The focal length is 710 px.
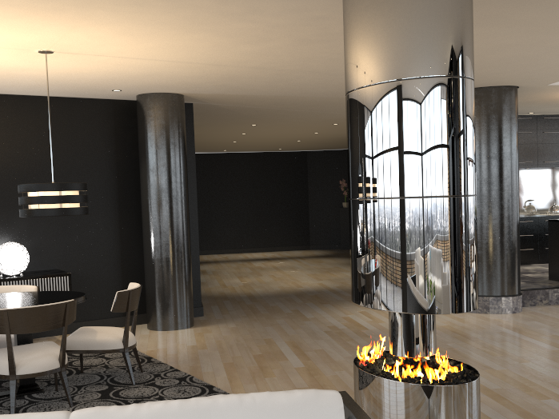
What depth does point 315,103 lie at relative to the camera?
31.2ft

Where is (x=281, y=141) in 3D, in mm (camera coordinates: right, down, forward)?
(39, -1514, 15771)

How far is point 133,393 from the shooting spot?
552cm

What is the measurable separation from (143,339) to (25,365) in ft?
8.99

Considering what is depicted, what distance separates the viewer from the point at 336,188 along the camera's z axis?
19413 millimetres

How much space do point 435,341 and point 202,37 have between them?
294 cm

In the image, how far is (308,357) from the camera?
6569 mm

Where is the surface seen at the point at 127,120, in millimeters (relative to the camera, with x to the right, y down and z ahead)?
(-1829, -1071, 8635)

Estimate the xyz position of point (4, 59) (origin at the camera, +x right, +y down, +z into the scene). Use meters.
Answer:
(-2.30, -1.25, 6.07)

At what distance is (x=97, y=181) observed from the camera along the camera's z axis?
8437 millimetres

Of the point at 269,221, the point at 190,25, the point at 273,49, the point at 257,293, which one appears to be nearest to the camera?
the point at 190,25

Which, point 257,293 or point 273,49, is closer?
point 273,49

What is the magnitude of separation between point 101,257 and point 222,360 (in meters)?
2.59

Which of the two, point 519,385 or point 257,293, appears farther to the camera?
point 257,293

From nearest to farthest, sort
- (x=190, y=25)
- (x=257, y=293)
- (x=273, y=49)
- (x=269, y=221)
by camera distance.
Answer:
(x=190, y=25)
(x=273, y=49)
(x=257, y=293)
(x=269, y=221)

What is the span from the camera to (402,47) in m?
3.55

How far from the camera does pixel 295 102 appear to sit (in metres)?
9.35

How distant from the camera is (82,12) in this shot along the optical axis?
4.64m

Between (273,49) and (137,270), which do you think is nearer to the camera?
(273,49)

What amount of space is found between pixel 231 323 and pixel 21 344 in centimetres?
326

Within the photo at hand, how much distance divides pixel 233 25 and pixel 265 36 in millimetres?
438

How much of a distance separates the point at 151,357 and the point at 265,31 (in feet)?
11.0

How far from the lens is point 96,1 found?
439 cm
